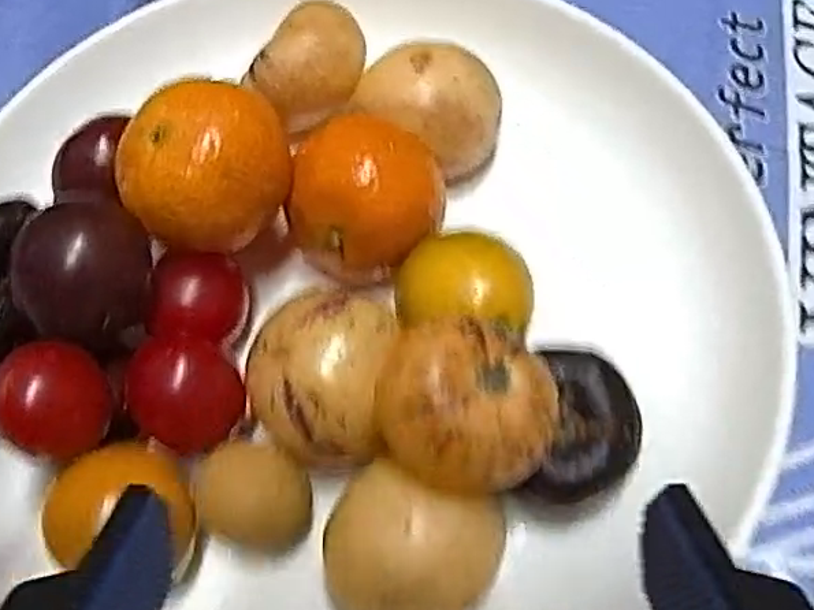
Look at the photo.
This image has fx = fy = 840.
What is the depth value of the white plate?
Its depth is about 256mm.
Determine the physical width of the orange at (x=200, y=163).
The orange at (x=200, y=163): about 45mm.
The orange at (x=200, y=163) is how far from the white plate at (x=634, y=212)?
The distance is about 133mm.
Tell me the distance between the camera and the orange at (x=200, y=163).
Depth: 205mm.
